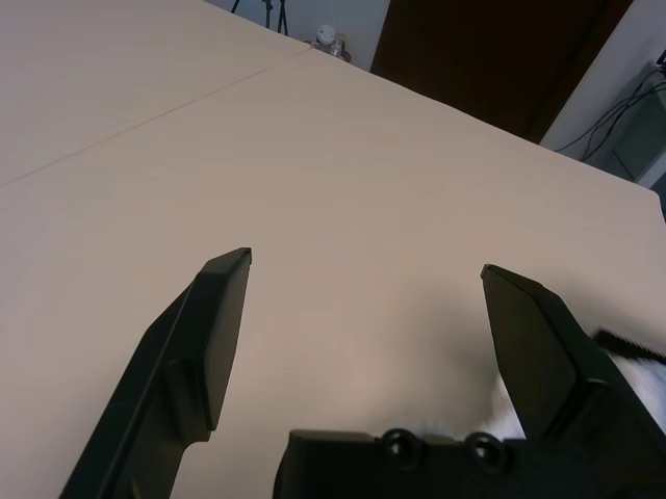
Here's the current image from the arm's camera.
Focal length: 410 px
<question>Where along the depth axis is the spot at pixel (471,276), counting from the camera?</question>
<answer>38.2 cm</answer>
